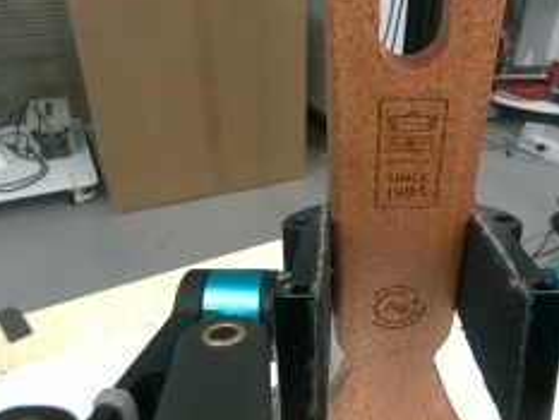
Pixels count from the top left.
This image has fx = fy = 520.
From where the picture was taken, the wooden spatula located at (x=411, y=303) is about 9.4cm away.
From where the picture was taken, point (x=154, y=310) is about 53.9cm away.
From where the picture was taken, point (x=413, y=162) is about 8.5cm away.
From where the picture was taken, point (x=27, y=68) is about 228.7cm away.
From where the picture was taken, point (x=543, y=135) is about 247.1cm away.
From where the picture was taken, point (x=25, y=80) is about 230.0cm away.
